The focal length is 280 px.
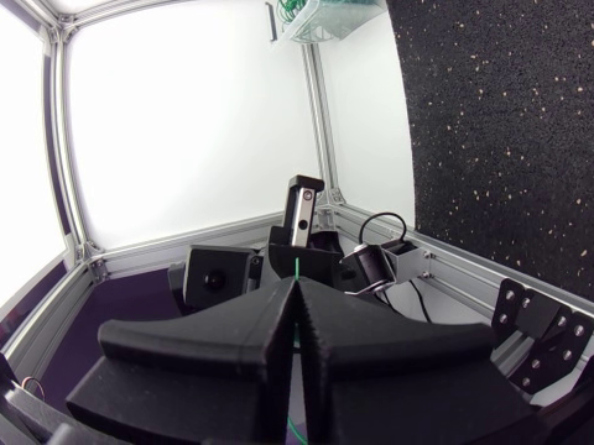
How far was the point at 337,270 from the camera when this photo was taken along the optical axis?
17.9 cm

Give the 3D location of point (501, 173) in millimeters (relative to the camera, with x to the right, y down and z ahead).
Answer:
(271, -61, 296)

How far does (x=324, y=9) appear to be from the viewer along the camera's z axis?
0.380 meters

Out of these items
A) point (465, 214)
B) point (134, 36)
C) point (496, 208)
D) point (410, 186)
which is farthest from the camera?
point (134, 36)

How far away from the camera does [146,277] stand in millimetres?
2644

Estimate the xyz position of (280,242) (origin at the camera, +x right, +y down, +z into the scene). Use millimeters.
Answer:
(-11, 13, 184)

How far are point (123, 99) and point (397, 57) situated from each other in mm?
680

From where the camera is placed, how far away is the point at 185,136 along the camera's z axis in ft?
2.247

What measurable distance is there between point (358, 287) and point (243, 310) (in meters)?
0.379

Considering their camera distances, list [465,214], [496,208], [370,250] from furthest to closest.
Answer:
[370,250], [465,214], [496,208]

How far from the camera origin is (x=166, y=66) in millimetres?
618

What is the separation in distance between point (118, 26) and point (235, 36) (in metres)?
0.362

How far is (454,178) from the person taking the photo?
15.07 inches

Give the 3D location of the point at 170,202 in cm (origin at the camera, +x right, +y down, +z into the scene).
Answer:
(-34.5, -5.3, 71.1)

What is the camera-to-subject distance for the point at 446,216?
42.0 cm

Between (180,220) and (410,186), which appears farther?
(180,220)

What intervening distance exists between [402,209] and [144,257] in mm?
663

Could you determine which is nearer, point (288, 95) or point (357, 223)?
point (357, 223)

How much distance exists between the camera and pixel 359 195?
710 mm

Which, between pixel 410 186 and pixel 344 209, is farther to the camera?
pixel 344 209

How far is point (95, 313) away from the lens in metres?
2.274

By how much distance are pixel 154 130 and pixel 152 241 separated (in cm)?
30.2

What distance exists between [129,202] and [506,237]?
2.734 ft
